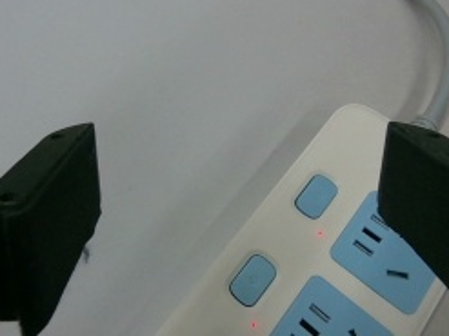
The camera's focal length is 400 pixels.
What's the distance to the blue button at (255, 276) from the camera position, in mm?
~150 millimeters

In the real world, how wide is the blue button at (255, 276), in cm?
~1.1 centimeters

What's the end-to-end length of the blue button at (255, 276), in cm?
~1.8 centimeters

